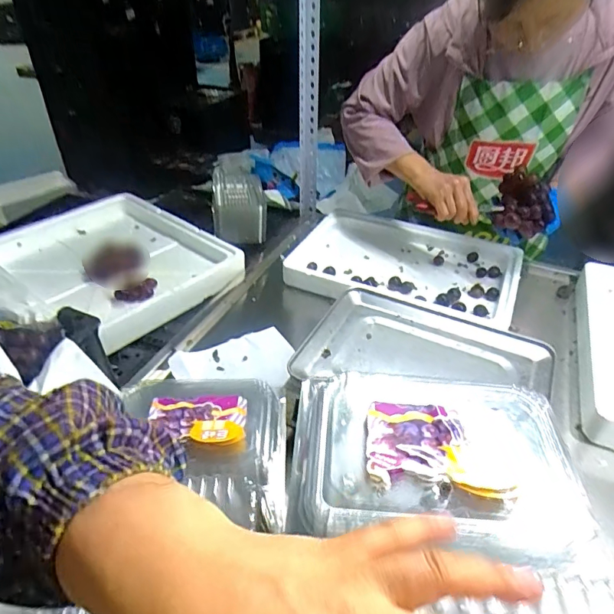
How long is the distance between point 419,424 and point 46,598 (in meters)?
0.248

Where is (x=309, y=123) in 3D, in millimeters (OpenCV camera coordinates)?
(6, -428, 1083)

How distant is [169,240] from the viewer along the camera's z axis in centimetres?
103.9

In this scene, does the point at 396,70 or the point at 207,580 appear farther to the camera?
the point at 396,70

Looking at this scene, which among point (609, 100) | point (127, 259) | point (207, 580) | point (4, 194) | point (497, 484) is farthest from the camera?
point (4, 194)

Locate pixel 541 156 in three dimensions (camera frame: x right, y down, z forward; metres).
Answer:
(0.462, -0.296, 0.913)

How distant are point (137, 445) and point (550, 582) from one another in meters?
0.219

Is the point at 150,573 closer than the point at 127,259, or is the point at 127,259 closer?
the point at 150,573

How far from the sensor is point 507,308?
2.716 feet

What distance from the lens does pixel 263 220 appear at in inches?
42.74

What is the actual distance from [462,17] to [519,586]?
0.875 m

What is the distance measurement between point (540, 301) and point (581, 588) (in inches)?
32.79

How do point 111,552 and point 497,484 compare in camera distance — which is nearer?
point 111,552

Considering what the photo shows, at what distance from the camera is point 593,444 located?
0.675 meters

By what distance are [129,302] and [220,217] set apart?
12.11 inches

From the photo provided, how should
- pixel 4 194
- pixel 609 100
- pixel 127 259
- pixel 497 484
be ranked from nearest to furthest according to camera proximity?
pixel 497 484 < pixel 609 100 < pixel 127 259 < pixel 4 194

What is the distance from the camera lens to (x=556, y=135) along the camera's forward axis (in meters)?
0.880

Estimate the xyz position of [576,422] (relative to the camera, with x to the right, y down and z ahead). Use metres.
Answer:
(0.410, 0.175, 0.704)

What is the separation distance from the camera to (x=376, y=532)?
0.709 feet

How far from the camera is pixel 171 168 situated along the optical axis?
8.054ft

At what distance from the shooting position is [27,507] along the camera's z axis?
7.99 inches

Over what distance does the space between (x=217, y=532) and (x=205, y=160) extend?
2481 millimetres

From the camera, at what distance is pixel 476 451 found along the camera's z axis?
327mm
